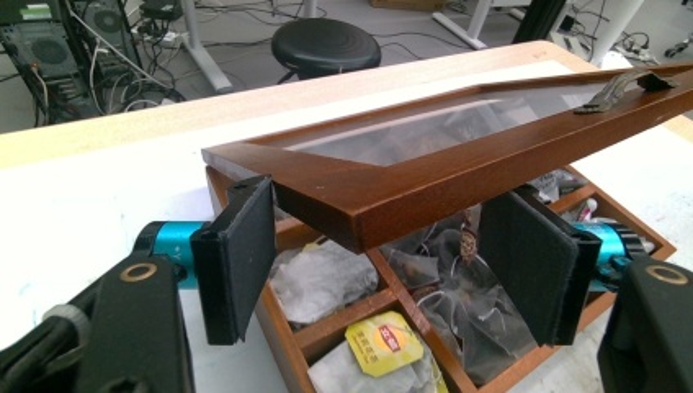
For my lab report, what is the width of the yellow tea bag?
3.1 centimetres
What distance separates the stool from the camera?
95.7 centimetres
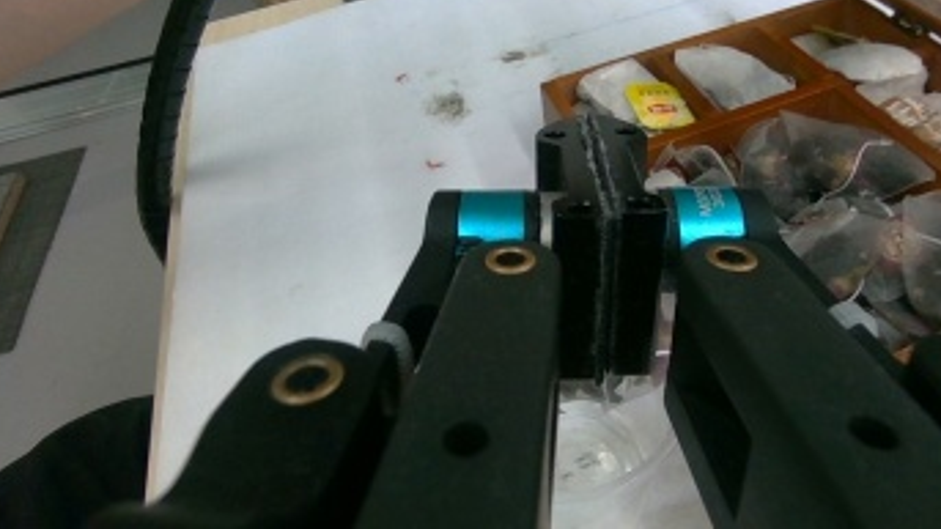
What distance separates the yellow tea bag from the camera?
28.7 centimetres
